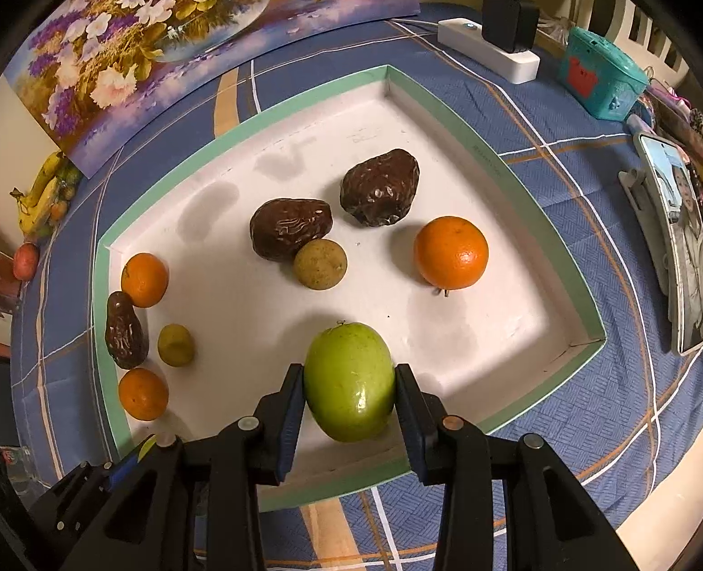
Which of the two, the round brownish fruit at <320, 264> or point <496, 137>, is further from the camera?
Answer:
Point <496, 137>.
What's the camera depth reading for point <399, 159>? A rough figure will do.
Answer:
Roughly 136mm.
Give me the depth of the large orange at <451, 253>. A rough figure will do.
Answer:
Roughly 111mm.
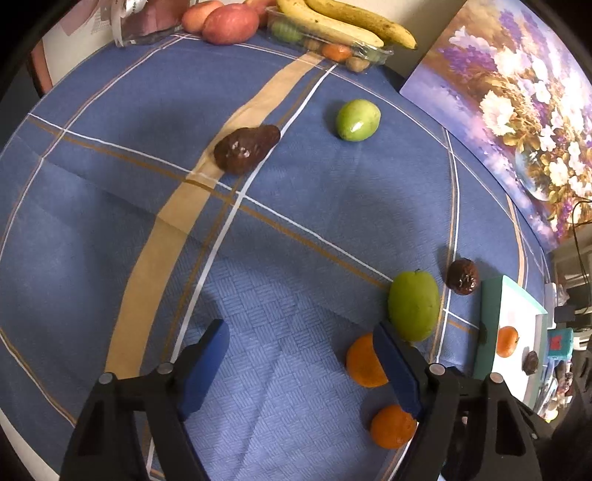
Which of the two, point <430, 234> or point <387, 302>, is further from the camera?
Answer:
Point <430, 234>.
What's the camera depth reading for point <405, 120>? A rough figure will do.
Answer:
Roughly 223mm.
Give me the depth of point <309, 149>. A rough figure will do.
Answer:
Roughly 167mm.
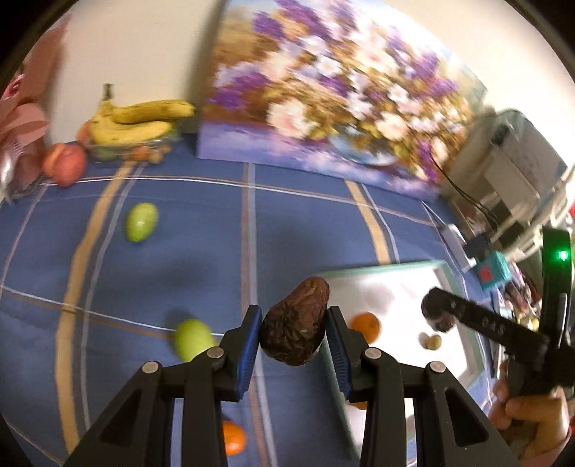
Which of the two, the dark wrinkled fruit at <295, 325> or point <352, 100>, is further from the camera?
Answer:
Point <352, 100>.
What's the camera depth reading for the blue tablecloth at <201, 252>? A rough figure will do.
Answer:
Roughly 246mm.
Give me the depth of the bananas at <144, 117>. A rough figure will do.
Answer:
Roughly 257mm.
